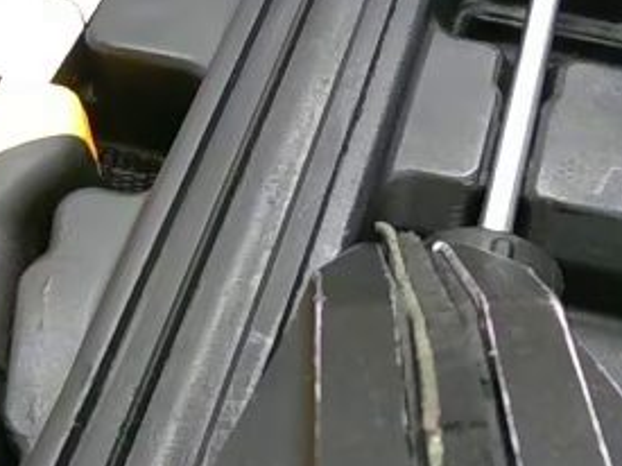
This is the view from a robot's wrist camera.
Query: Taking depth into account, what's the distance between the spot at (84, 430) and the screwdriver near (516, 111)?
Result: Around 7.2 cm, point to point.
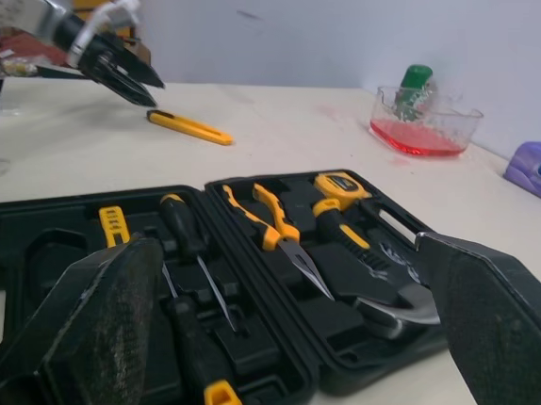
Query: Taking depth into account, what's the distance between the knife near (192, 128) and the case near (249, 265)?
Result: Around 31.7 cm, point to point.
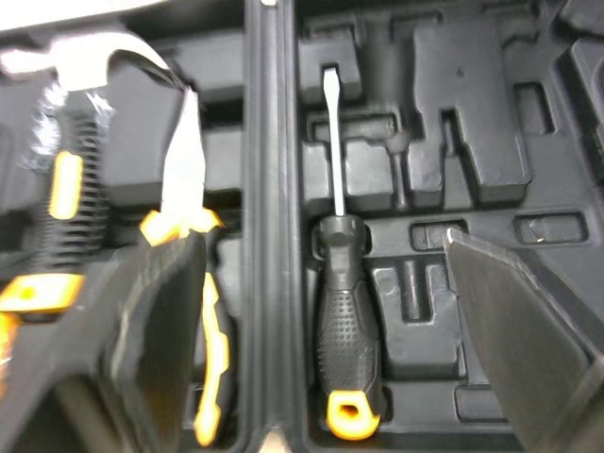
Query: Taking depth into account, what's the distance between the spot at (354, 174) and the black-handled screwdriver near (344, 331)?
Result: Around 7.0 cm, point to point.
